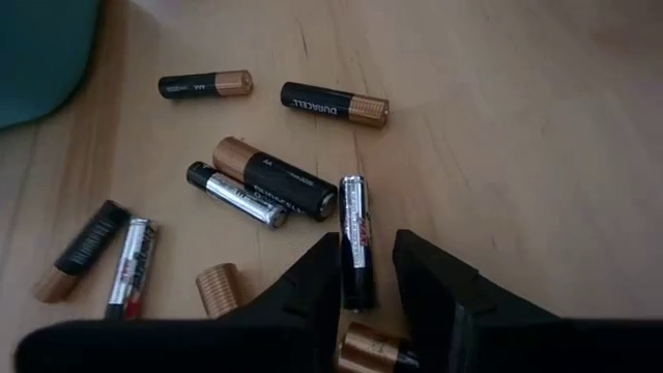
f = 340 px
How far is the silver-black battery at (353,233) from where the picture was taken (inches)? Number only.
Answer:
4.1
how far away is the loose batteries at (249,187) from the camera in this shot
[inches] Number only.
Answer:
4.8
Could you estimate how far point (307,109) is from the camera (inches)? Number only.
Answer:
5.1
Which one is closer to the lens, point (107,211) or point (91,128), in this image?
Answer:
point (107,211)
